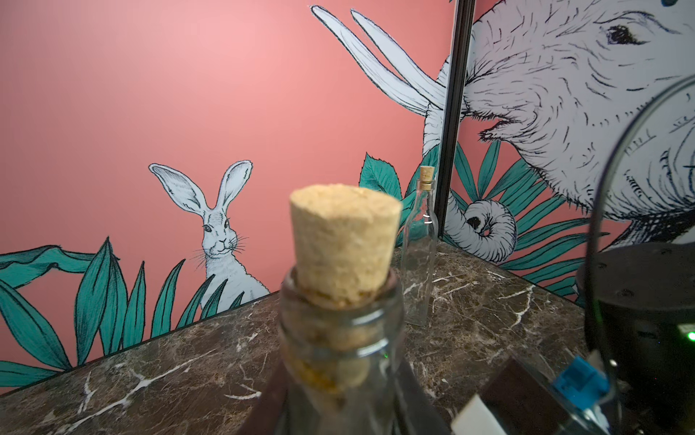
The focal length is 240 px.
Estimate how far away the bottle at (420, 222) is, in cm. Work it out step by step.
True size ≈ 27.4 cm
Opposite edges: (415, 324), (423, 165)
Size in the image = √((423 − 415)² + (324 − 165)²) = 159 px
Depth = focal length × true size / size in the image = 240 × 27.4 / 159 = 41.4 cm
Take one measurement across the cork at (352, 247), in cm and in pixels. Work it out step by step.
True size ≈ 2.4 cm
Opposite edges: (294, 247), (393, 247)
Size in the image = 393 − 294 = 99 px
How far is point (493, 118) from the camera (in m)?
0.65
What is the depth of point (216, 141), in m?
0.45
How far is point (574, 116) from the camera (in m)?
0.51
